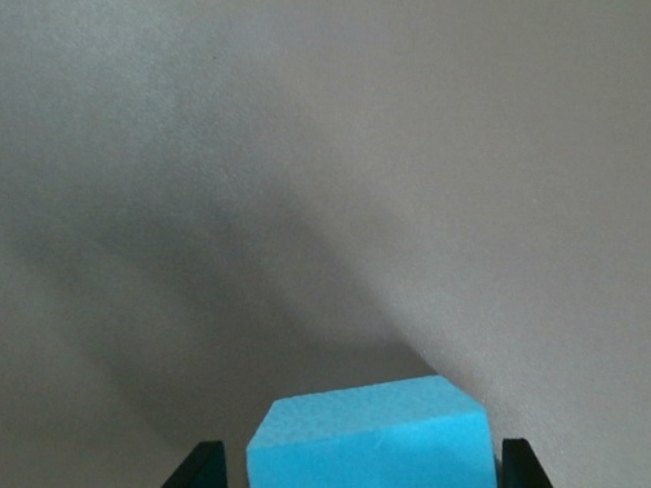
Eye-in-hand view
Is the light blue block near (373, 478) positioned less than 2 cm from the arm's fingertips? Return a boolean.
False

